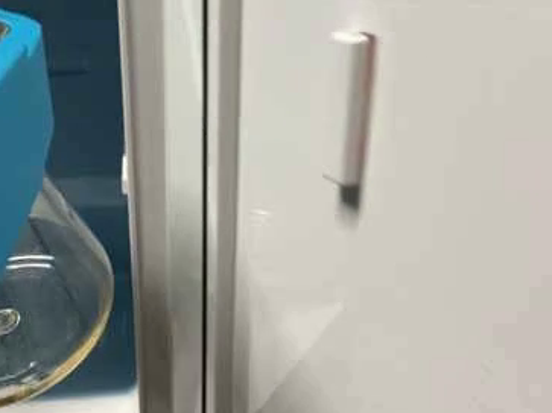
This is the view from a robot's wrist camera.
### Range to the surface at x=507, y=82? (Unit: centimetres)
11.6 cm, roughly.

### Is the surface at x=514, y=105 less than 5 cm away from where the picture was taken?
no

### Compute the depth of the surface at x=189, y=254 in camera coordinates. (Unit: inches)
I'd say 8.9 in.

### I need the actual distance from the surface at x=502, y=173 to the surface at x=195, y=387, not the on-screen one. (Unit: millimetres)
roughly 159 mm

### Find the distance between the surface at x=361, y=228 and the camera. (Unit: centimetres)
15.5 cm.

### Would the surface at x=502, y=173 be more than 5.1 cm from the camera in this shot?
yes

